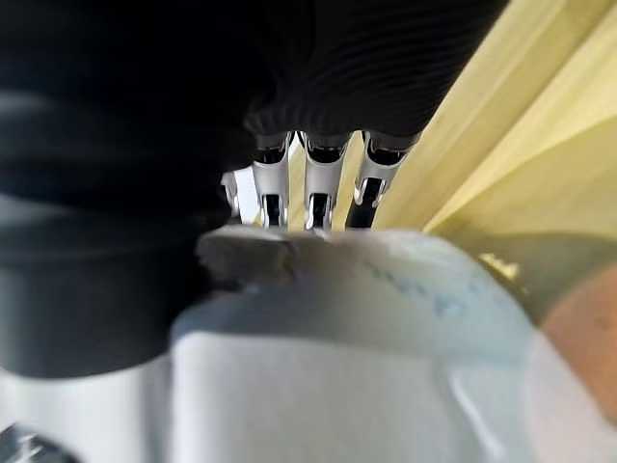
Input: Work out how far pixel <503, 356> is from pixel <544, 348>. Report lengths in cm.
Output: 1.4
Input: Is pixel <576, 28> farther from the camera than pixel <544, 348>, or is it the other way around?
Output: pixel <576, 28>
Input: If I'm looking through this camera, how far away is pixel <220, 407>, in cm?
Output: 5.0
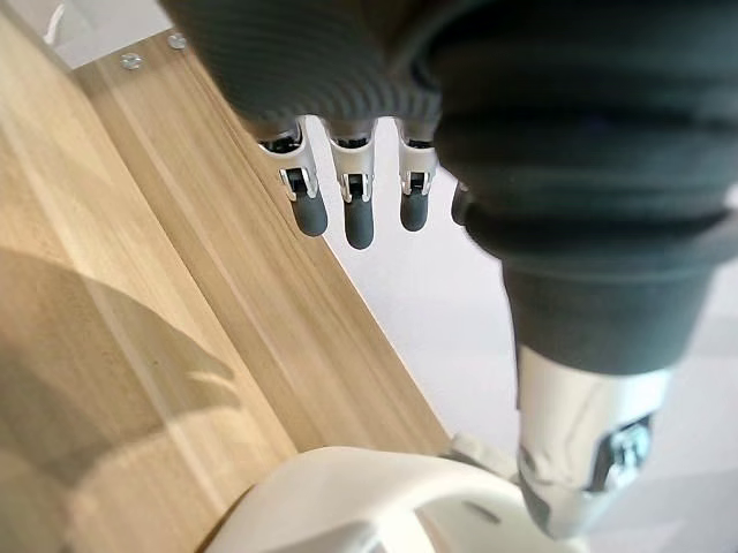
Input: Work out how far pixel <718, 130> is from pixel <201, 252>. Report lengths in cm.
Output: 15.4
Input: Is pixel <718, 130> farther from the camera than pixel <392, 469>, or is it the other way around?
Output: pixel <392, 469>
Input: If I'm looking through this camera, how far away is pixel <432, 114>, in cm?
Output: 7.3
